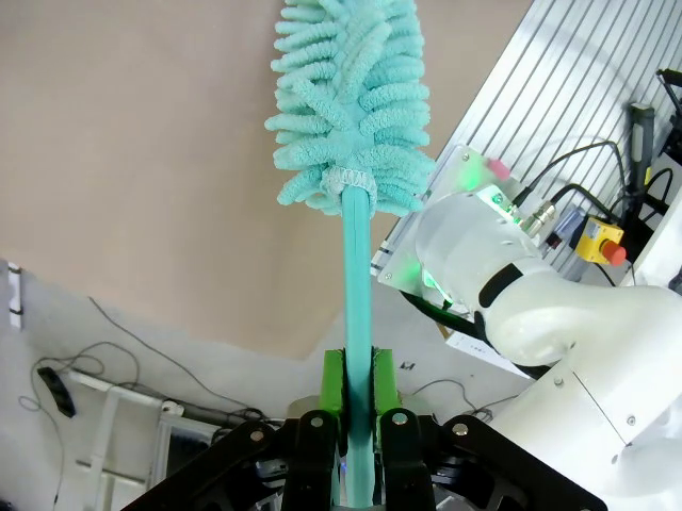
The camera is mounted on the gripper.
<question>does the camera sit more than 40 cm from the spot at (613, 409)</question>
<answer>no</answer>
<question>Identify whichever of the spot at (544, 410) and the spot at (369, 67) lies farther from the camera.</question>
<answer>the spot at (544, 410)</answer>
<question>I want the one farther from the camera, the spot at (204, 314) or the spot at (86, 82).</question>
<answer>the spot at (204, 314)</answer>
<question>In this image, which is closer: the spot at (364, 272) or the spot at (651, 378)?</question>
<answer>the spot at (364, 272)</answer>
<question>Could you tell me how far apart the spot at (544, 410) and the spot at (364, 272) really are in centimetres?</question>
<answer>24.1 cm</answer>
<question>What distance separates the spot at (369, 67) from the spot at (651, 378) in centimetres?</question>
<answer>31.3 cm</answer>
